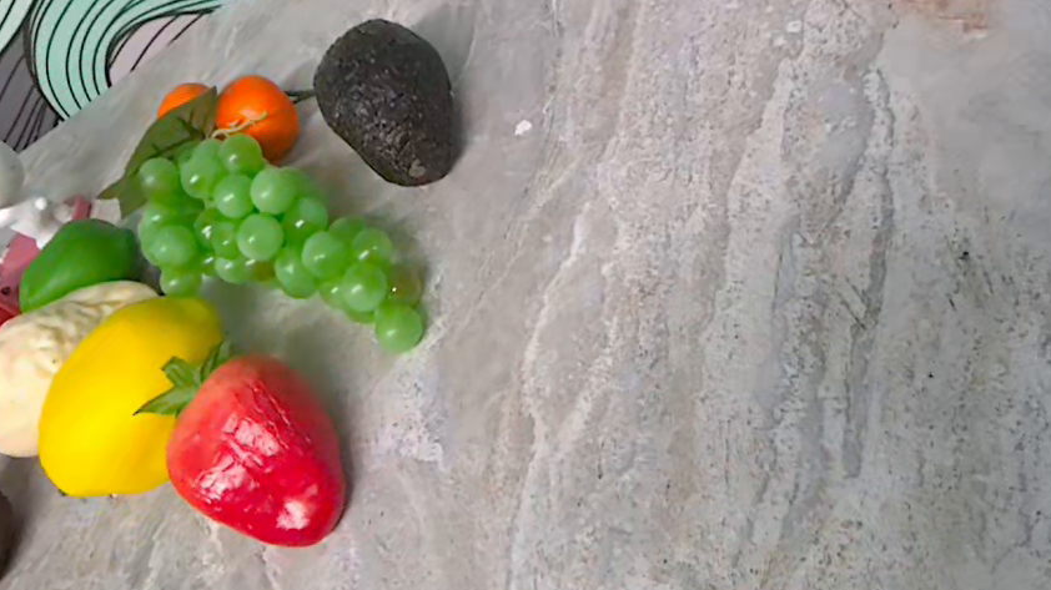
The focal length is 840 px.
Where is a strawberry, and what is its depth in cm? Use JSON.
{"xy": [250, 457], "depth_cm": 30.7}
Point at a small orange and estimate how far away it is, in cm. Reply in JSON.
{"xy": [259, 109], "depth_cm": 43.2}
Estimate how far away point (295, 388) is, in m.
0.327
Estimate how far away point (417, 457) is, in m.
0.317
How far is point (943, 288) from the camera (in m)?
0.250
